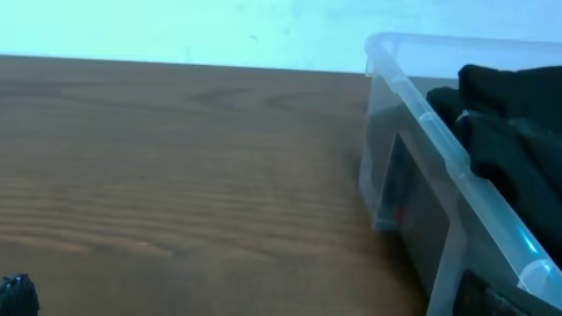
Find the distance between the point at (206,161) and the camera.
A. 63.4 centimeters B. 42.0 centimeters C. 27.8 centimeters
Answer:
B
I want to know how far the point at (273,130) is from the camera.
A. 30.4 centimeters B. 76.8 centimeters C. 48.3 centimeters
Answer:
C
distance camera the point at (387,80)
A. 29.2 centimeters B. 49.1 centimeters
Answer:
A
Is the point at (239,188) nearer to the point the photo was taken from than the point at (222,307)?
A. Yes B. No
Answer:
B
Relative to the camera, is the point at (410,226) farther off than the point at (154,14)?
A. Yes B. No
Answer:
B
